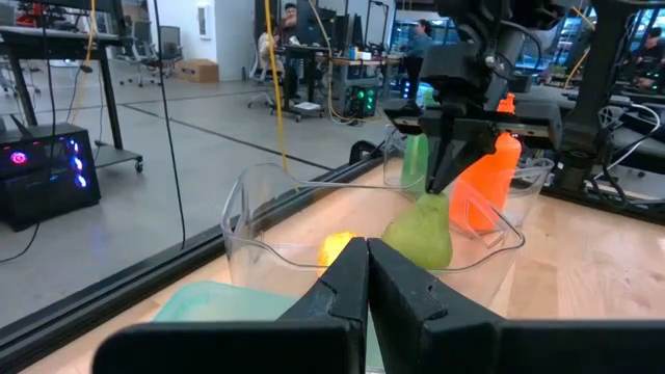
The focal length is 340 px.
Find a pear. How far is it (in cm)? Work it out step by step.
Position in the image: (417, 234)
Opposite edges: (382, 235), (447, 230)
Span in the image = sqrt((447 - 382)**2 + (235 - 230)**2) = 65 px
True span ~ 6.5 cm
Distance from the camera = focal length * true span / span in the image = 340 * 6.5 / 65 = 34.0 cm
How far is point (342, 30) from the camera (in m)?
4.22
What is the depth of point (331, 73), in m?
4.37
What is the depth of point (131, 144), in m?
2.99
